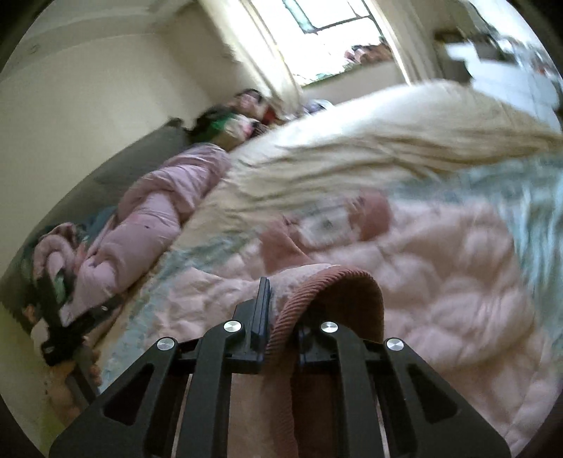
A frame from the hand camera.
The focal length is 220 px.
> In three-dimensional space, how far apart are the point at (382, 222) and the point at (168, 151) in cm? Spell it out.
one hundred eighty-four centimetres
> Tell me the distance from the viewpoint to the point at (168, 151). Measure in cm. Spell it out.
one hundred sixty centimetres
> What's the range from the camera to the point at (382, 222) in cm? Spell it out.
thirty-one centimetres
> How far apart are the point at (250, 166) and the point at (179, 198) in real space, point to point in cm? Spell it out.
forty centimetres
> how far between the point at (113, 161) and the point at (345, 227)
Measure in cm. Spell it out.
one hundred seventy-four centimetres
